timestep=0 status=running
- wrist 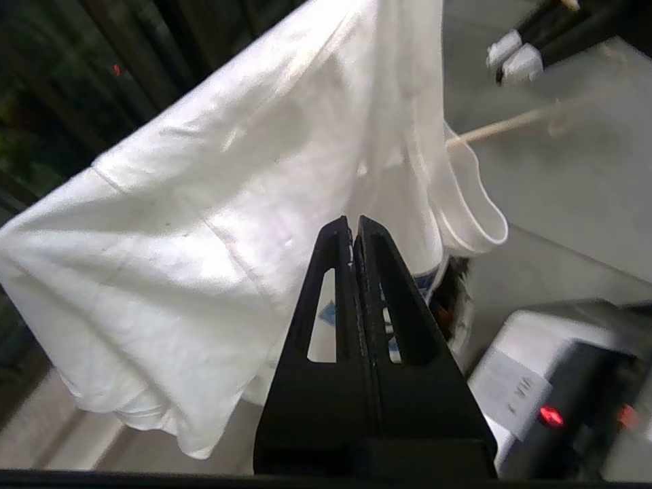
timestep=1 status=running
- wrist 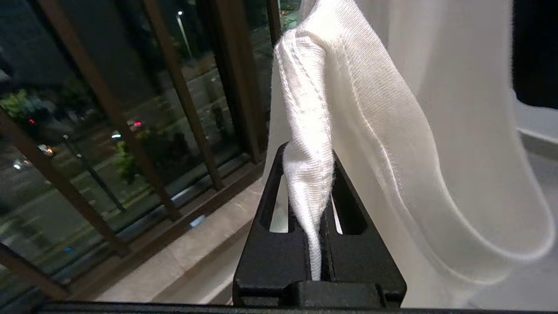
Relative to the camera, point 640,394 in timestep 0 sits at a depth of forty-nine centimetres.
